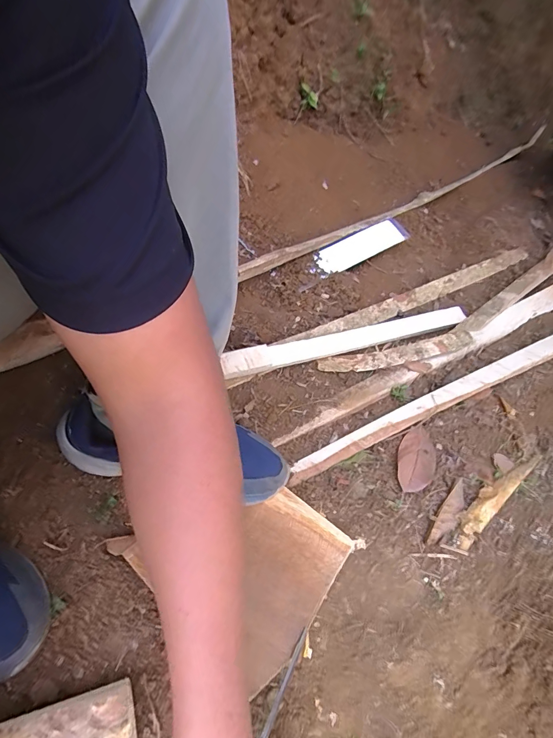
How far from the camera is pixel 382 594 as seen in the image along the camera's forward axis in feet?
1.49

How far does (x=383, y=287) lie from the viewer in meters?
0.82

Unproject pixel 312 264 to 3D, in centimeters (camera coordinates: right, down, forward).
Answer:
(7.6, -22.1, 78.9)

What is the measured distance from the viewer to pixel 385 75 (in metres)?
1.04

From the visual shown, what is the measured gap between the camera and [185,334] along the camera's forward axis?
0.754 feet

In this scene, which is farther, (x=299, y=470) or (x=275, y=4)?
(x=275, y=4)

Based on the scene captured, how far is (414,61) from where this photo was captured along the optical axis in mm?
1117

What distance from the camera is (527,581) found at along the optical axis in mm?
491

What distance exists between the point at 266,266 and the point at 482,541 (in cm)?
57.1

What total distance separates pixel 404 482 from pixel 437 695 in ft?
0.78

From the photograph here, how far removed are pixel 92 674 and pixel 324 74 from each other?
1246 millimetres

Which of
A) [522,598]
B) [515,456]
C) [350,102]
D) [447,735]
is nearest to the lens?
[447,735]

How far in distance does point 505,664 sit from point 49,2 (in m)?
0.71

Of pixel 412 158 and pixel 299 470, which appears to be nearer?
pixel 299 470

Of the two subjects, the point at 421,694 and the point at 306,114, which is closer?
the point at 421,694

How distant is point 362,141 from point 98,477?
1.06 m

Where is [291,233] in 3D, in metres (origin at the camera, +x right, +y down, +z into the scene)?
(0.034, -0.300, 0.827)

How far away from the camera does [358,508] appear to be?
1.718 ft

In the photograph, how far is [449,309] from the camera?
0.80 metres

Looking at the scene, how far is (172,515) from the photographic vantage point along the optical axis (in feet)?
0.77

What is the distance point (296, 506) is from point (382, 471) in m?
0.15

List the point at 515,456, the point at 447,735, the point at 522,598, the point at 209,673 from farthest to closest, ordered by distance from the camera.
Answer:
the point at 515,456 → the point at 522,598 → the point at 447,735 → the point at 209,673

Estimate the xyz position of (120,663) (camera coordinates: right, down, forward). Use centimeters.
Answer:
(-16.3, 30.9, 39.0)
